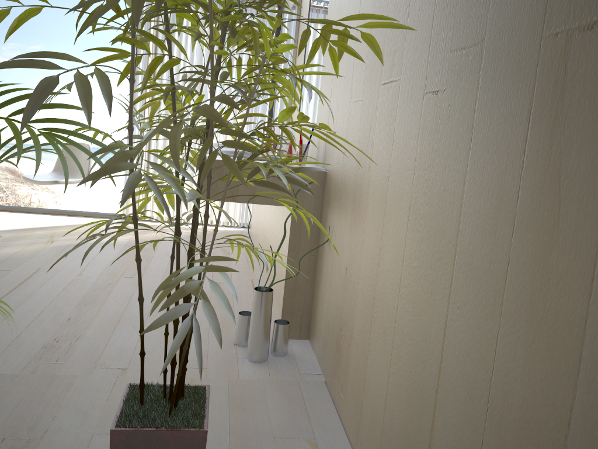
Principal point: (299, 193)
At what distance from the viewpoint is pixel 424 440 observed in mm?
1072

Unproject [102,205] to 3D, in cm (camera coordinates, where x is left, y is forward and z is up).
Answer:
(551, 1450, -34)

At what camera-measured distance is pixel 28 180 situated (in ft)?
13.0

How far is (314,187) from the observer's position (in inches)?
88.7

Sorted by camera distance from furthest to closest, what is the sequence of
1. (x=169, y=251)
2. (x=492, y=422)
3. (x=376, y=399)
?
(x=169, y=251) > (x=376, y=399) > (x=492, y=422)

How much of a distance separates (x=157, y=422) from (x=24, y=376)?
92cm

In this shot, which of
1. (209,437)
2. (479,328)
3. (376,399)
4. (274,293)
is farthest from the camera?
(274,293)

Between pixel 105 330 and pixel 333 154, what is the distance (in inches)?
48.4

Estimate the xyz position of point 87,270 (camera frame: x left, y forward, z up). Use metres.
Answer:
(1.24, 3.04, -0.45)

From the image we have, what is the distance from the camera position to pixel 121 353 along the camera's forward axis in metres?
2.01

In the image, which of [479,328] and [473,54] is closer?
[479,328]

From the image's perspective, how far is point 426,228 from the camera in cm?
115

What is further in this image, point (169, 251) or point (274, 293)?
point (169, 251)

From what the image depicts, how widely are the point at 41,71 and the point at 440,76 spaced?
571 inches

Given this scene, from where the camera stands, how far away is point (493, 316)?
2.79 feet

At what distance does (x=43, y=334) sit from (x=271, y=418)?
1072mm

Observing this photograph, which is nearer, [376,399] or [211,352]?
[376,399]

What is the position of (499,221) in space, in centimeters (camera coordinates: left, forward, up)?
(-33, 86, -5)

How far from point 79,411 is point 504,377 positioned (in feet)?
4.35

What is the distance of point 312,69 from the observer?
285cm

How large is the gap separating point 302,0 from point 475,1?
8.71 feet

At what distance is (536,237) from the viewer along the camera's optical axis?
2.48 ft

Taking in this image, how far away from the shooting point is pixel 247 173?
1.20m
